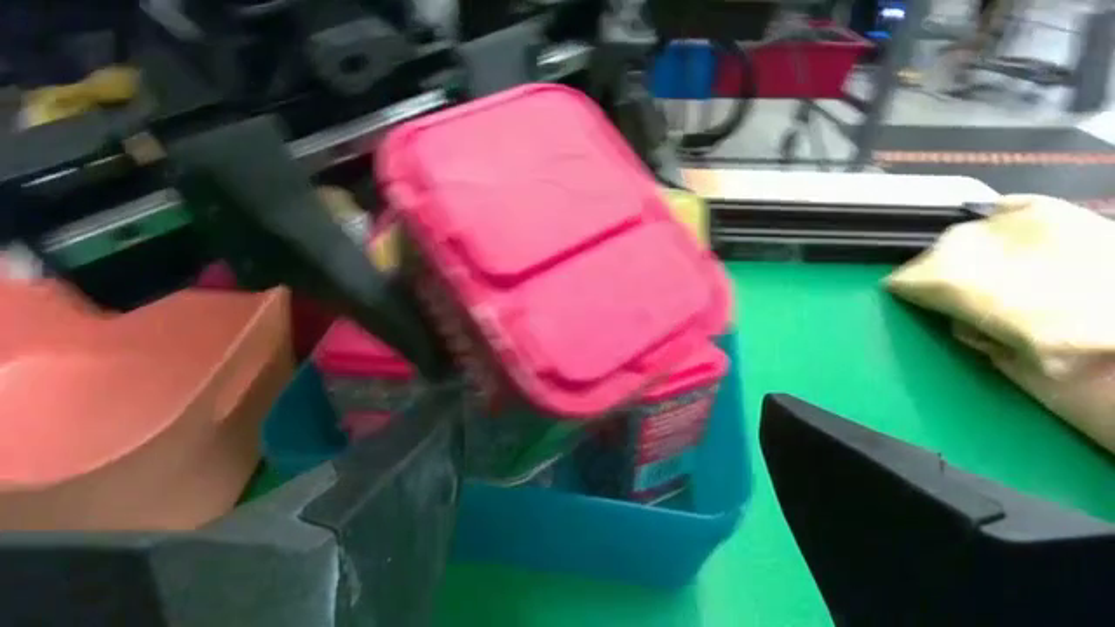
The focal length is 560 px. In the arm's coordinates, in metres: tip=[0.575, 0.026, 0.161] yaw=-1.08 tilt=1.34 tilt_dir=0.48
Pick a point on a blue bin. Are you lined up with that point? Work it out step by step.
Blue bin: pixel (532, 528)
Going straight down, the gripper lands at: (619, 411)
Error right in the image: about -0.021 m
Error up in the image: about 0.054 m, after correcting for the viewing angle (in raw pixels, the point is below the landing spot)
Image right, in the arm's axes = (cos(yaw), sin(yaw)) = (cos(-1.08), sin(-1.08)) = (0.471, -0.882)
Image up, in the arm's axes = (-sin(yaw), cos(yaw)) = (0.882, 0.471)
Move = error right * image right + error up * image up = -0.021 * (0.471, -0.882) + 0.054 * (0.882, 0.471) = (0.038, 0.044) m
New position = tip + move = (0.575, 0.026) + (0.038, 0.044) = (0.613, 0.070) m
Length of the move = sqrt(0.038^2 + 0.044^2) = 0.058 m
Lined up (within 0.02 m)? 0.058 >= 0.02, so no
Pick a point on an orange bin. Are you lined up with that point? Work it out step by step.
Orange bin: pixel (141, 389)
Going straight down, the gripper lands at: (619, 411)
Error right in the image: about -0.240 m
Error up in the image: about 0.153 m
Image right, in the arm's axes = (cos(yaw), sin(yaw)) = (cos(-1.08), sin(-1.08)) = (0.471, -0.882)
Image up, in the arm's axes = (-sin(yaw), cos(yaw)) = (0.882, 0.471)
Move = error right * image right + error up * image up = -0.240 * (0.471, -0.882) + 0.153 * (0.882, 0.471) = (0.022, 0.284) m
New position = tip + move = (0.575, 0.026) + (0.022, 0.284) = (0.597, 0.310) m
Length of the move = sqrt(0.022^2 + 0.284^2) = 0.285 m
Lined up (within 0.02 m)? 0.285 >= 0.02, so no
